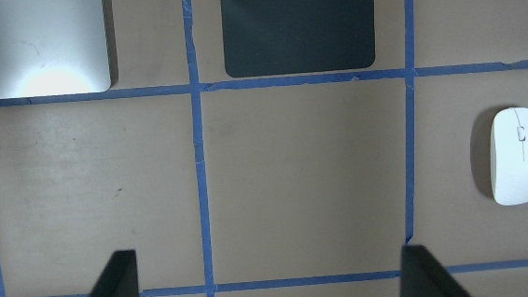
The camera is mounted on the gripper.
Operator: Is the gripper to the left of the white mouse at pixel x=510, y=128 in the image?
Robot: Yes
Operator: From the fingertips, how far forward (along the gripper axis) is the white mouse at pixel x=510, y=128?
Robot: 12.3 in more.
